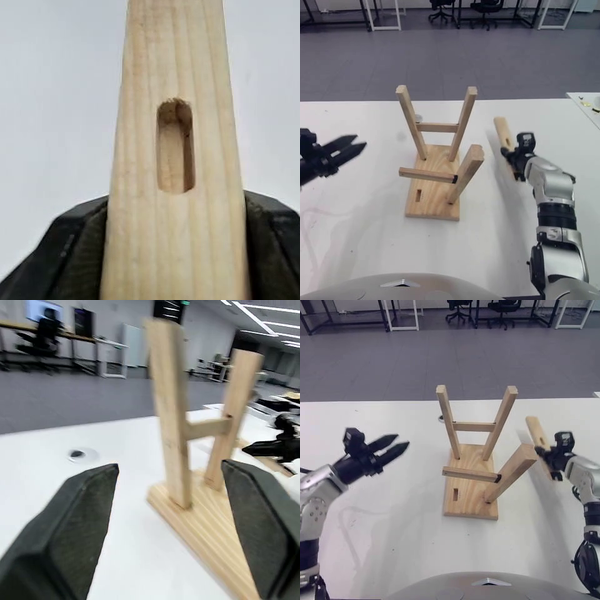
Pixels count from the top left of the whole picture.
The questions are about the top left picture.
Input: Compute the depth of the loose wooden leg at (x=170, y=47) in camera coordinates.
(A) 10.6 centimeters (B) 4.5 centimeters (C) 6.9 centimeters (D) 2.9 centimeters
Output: A
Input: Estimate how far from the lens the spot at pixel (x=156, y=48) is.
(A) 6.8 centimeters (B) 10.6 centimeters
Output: B
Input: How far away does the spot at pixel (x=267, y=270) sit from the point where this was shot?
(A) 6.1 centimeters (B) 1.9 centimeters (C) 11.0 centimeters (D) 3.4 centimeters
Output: A
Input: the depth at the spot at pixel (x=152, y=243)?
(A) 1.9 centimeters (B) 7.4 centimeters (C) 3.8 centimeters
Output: B
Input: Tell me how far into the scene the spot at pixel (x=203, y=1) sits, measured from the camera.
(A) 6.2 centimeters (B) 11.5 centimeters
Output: B
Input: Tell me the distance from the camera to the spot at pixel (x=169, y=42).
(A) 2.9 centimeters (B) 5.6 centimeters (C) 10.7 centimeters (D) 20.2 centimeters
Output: C
